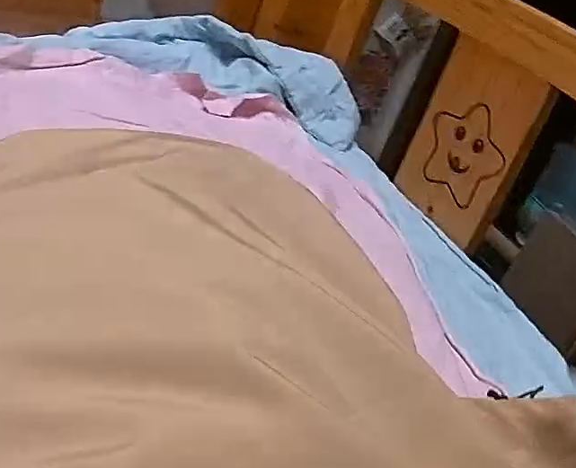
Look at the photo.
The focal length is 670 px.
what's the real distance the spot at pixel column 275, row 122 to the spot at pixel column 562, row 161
1954 mm
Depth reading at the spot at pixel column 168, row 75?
673 mm
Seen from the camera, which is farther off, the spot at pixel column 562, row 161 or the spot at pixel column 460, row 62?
the spot at pixel column 562, row 161
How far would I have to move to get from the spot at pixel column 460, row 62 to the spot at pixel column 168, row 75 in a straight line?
296 mm
